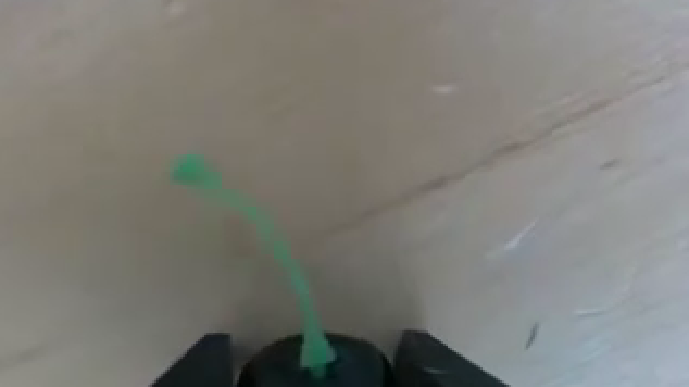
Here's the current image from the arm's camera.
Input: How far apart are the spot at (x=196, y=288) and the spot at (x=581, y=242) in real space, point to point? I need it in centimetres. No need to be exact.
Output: 6
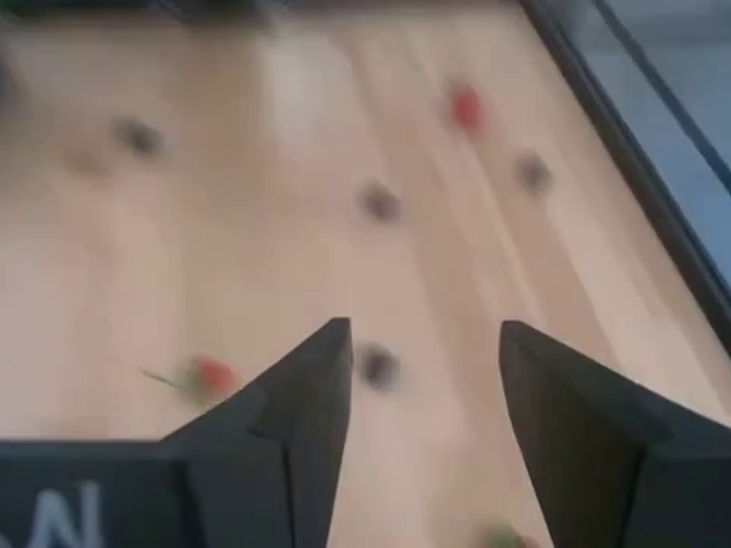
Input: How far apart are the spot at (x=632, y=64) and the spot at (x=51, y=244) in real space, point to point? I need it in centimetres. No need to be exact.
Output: 225
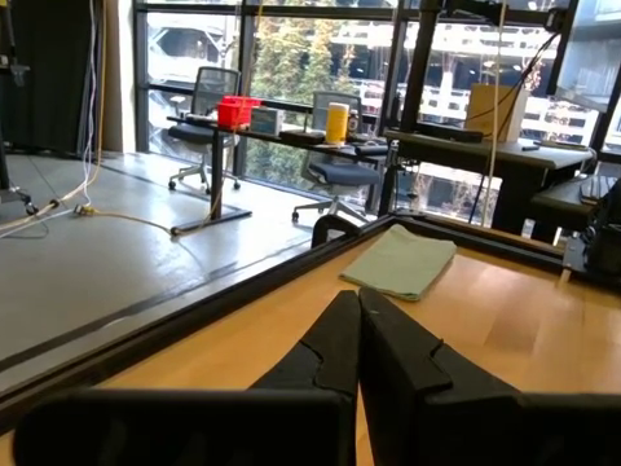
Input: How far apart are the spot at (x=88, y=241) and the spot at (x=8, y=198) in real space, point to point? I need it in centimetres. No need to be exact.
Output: 82
